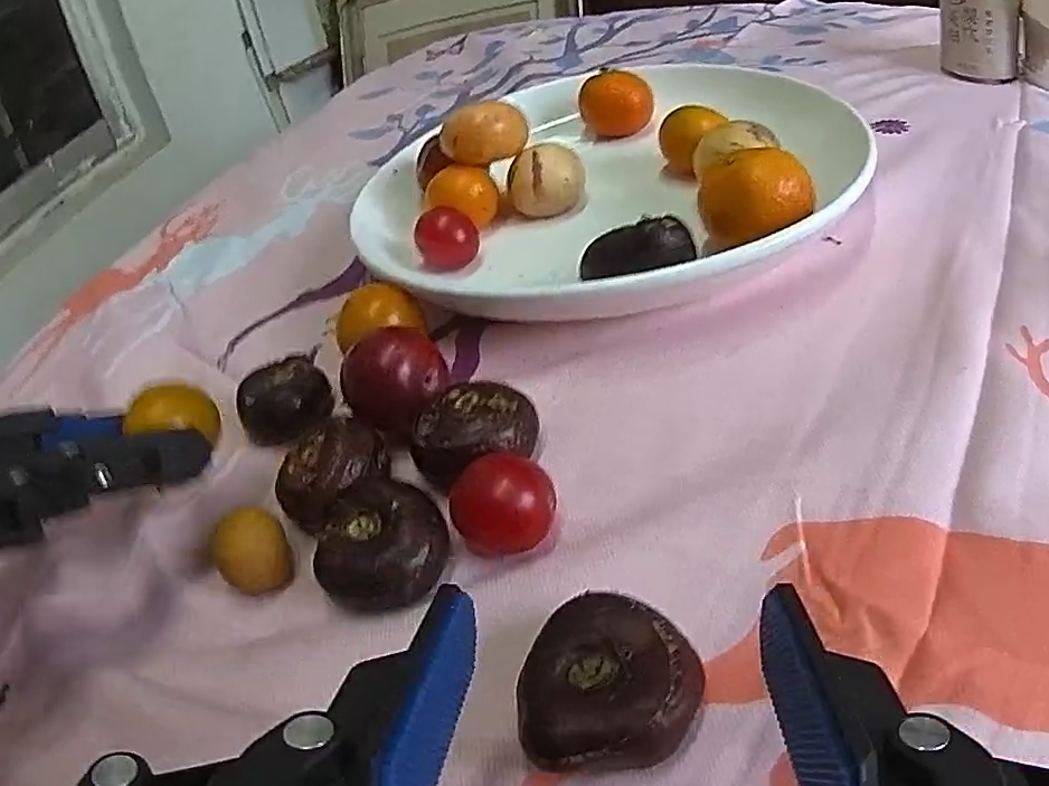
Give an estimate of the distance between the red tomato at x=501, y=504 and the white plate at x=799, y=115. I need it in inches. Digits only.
10.9

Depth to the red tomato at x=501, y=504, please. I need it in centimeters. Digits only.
18.3

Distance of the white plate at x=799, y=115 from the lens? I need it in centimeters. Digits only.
33.8

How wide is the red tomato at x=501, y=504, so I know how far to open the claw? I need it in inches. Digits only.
1.2

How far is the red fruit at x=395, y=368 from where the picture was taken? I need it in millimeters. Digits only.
222

